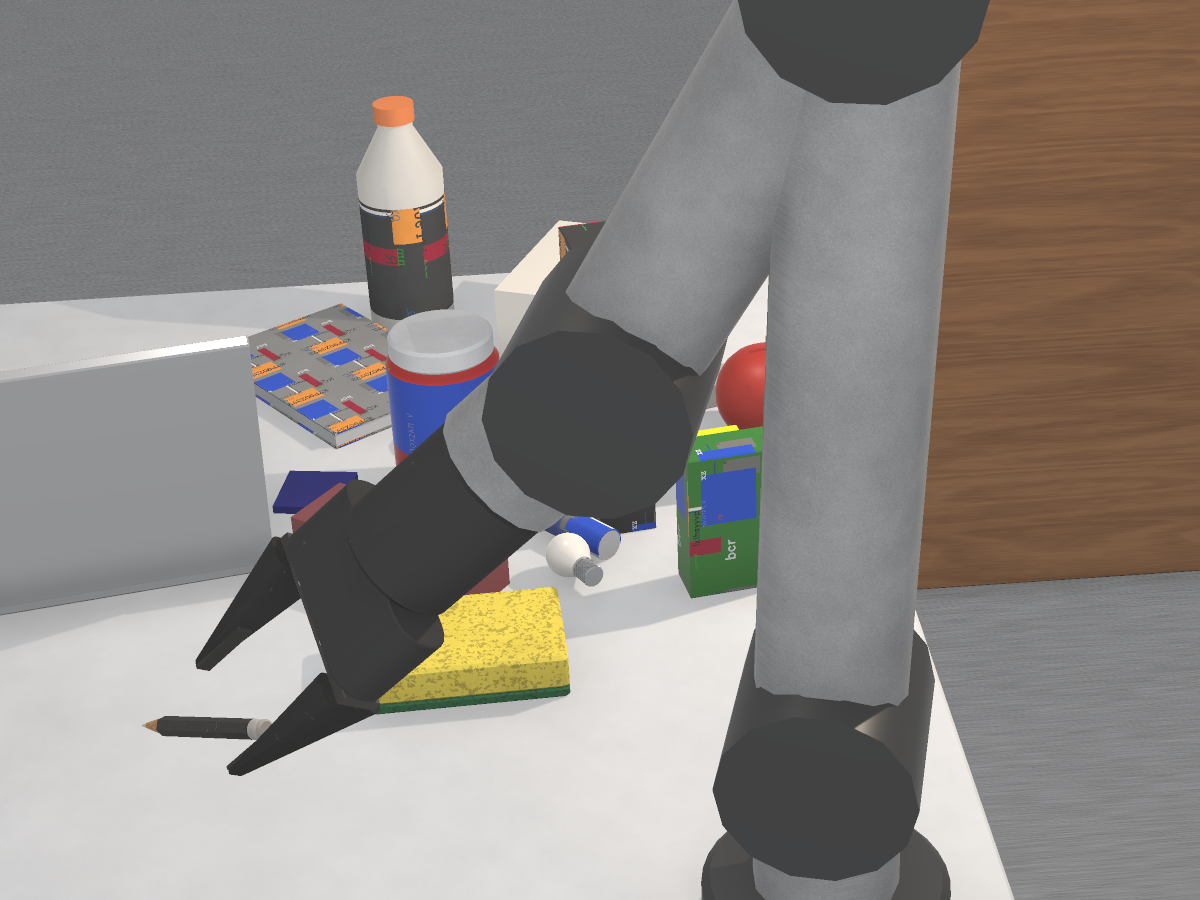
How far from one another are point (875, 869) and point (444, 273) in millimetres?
771

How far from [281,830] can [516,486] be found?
0.290m

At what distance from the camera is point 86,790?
1.101 m

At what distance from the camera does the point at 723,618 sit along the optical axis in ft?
3.993

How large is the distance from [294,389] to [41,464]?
1.106ft

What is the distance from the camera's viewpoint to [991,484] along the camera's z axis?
2.654 m

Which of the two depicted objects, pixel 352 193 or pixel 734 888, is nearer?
pixel 734 888

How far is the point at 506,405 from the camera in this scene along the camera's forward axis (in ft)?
2.788

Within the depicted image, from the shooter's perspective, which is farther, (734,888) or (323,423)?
(323,423)

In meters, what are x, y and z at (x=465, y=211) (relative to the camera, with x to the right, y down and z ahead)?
(-0.258, -0.457, 3.931)

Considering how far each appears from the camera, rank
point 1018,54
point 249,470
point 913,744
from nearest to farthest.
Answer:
point 913,744 → point 249,470 → point 1018,54

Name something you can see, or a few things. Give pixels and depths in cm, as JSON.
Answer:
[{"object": "bottle", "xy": [403, 218], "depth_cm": 151.7}, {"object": "book", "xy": [325, 374], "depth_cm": 149.1}]

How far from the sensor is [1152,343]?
256.6 centimetres

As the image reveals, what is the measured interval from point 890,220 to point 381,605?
11.86 inches

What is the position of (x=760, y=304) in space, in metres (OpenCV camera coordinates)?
(0.124, -0.113, 1.590)

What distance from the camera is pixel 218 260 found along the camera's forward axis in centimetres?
377.9

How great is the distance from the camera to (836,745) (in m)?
0.867

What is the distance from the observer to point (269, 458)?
4.626ft
